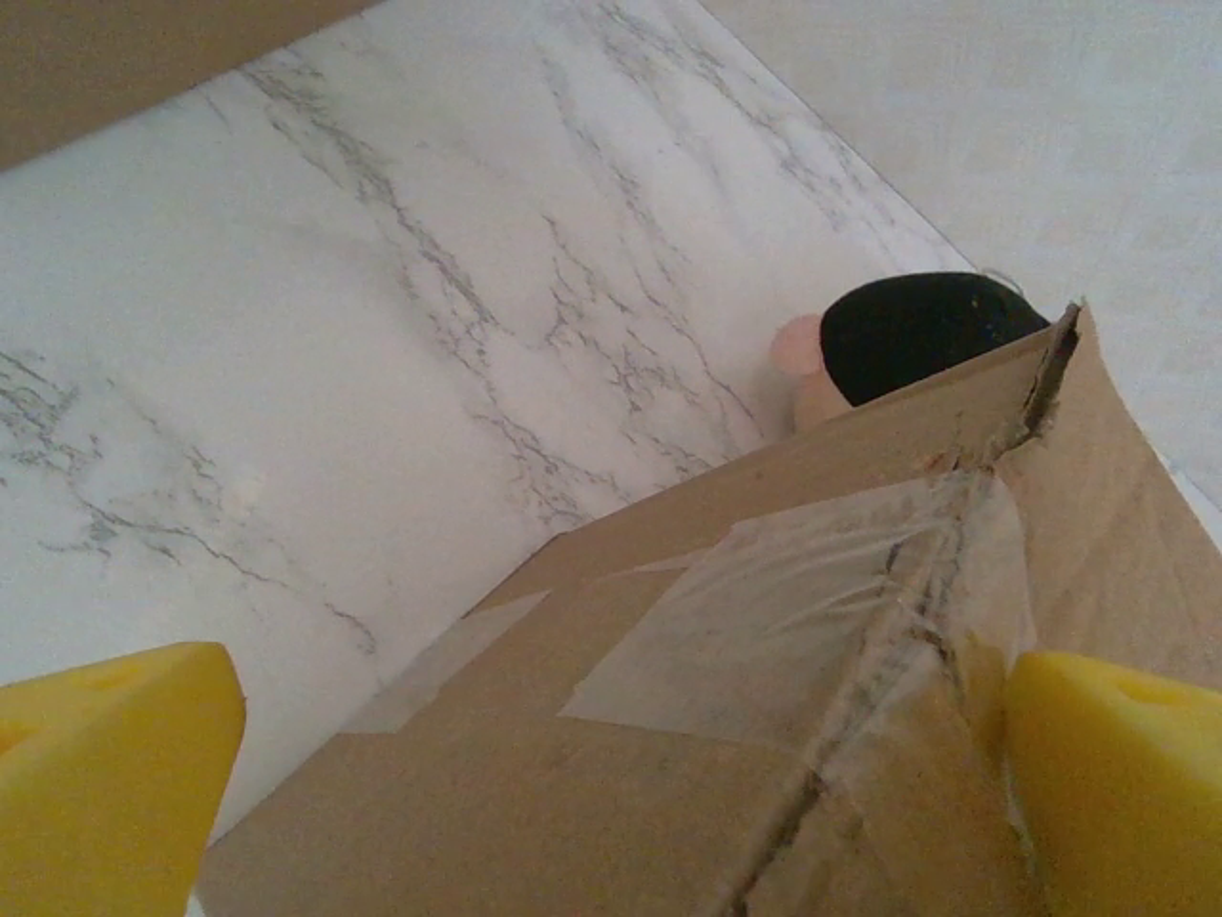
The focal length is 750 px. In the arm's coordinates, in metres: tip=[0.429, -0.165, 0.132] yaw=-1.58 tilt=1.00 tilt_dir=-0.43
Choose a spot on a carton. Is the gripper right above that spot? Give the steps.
Carton: pixel (718, 705)
Going straight down, the gripper lands at: (455, 701)
Gap right in the image ≈ 0.007 m
Gap up in the image ≈ -0.002 m
Image right, in the arm's axes = (cos(yaw), sin(yaw)) = (cos(-1.58), sin(-1.58)) = (-0.009, -1.000)
Image up, in the arm's axes = (-sin(yaw), cos(yaw)) = (1.000, -0.009)
Move = gap right × image right + gap up × image up = 0.007 × (-0.009, -1.000) + (-0.002) × (1.000, -0.009) = (-0.002, -0.007) m
Target = tip + move = (0.429, -0.165) + (-0.002, -0.007) = (0.427, -0.172) m
Length of the move = √((-0.002)² + (-0.007)²) = 0.007 m
Lined up (within 0.02 m)? 0.007 < 0.02, so yes
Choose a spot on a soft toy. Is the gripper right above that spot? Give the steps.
Soft toy: pixel (892, 333)
Going straight down, the gripper lands at: (455, 701)
Gap right in the image ≈ 0.153 m
Gap up in the image ≈ 0.130 m
Image right, in the arm's axes = (cos(yaw), sin(yaw)) = (cos(-1.58), sin(-1.58)) = (-0.009, -1.000)
Image up, in the arm's axes = (-sin(yaw), cos(yaw)) = (1.000, -0.009)
Move = gap right × image right + gap up × image up = 0.153 × (-0.009, -1.000) + 0.130 × (1.000, -0.009) = (0.129, -0.154) m
Target = tip + move = (0.429, -0.165) + (0.129, -0.154) = (0.558, -0.319) m
Length of the move = √(0.129² + (-0.154)²) = 0.201 m
Lined up (within 0.02 m)? 0.201 ≥ 0.02, so no
